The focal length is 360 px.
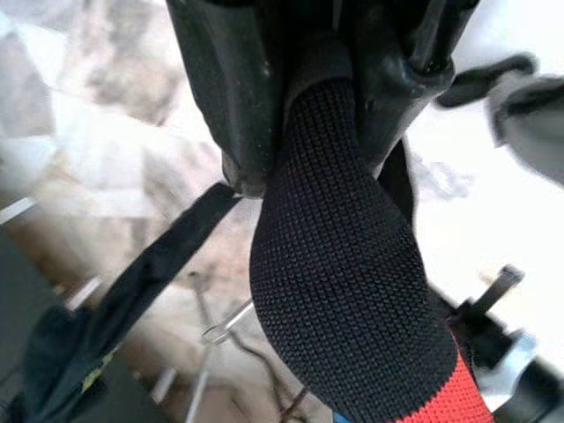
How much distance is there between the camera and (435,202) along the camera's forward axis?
880 millimetres

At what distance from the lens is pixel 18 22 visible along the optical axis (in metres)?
0.98

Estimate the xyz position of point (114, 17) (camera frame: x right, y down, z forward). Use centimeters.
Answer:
(-42.0, -46.3, 88.1)

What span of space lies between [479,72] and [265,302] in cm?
74.1

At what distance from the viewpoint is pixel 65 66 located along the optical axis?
1024 millimetres

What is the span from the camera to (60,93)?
1103 mm

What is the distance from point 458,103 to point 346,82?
0.73 meters

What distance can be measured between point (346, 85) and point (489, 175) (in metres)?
0.84

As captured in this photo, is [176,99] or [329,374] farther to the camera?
[176,99]

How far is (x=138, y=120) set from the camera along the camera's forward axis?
1.06 m

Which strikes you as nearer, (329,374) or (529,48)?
(329,374)

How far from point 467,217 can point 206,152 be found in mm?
727

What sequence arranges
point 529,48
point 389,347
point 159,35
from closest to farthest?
point 389,347
point 529,48
point 159,35

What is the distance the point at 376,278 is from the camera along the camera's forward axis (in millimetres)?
54

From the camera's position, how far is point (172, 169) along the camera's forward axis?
1.16 metres

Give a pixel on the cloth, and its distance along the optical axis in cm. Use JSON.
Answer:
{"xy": [343, 265], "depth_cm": 5.6}

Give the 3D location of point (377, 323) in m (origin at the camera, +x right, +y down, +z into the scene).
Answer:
(0.015, 0.019, 0.056)

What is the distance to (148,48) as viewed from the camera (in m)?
0.91
